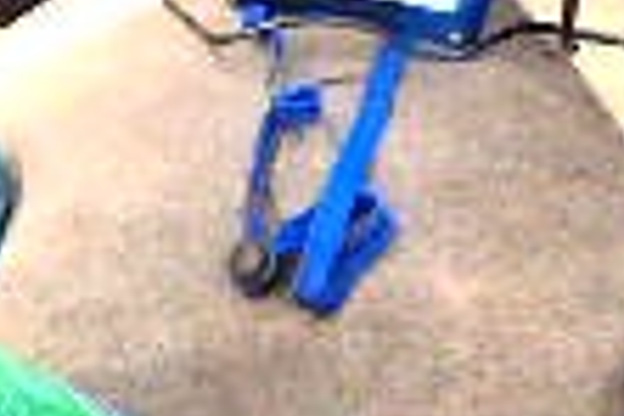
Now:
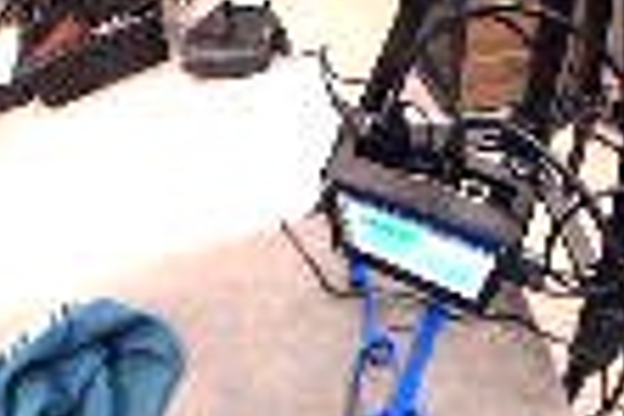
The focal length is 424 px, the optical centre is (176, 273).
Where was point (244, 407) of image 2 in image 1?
[95, 239]
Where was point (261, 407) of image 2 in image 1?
[118, 235]
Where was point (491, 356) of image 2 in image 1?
[502, 109]
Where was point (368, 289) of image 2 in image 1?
[272, 27]
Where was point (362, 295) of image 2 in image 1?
[263, 37]
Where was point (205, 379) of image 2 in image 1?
[44, 210]
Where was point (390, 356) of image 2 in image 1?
[317, 117]
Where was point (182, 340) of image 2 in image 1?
[13, 160]
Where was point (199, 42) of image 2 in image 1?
out of view
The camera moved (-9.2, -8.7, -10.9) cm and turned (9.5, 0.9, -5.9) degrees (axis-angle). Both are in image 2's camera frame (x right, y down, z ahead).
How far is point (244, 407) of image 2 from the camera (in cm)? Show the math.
Same point in image 1: (95, 239)
Lens distortion: small
Without the rotation = (95, 239) rotated by (-9.5, -0.9, 5.9) degrees = (88, 301)
Disparity in x = 88 - 244 = -156 px
Pixels from centre = 88 - 176 = -88 px
Depth = (focal length * move right - pixels from centre * move ahead) / disparity = (424 * (-9.2) - (-88) * (-10.9)) / (-156) = (-3900.8 - 959.2) / (-156) = -4860 / (-156) = 31.2 cm
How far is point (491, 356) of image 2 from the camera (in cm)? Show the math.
Same point in image 1: (502, 109)
Lens distortion: too large to triangulate
Depth by eye: about 25.2 cm
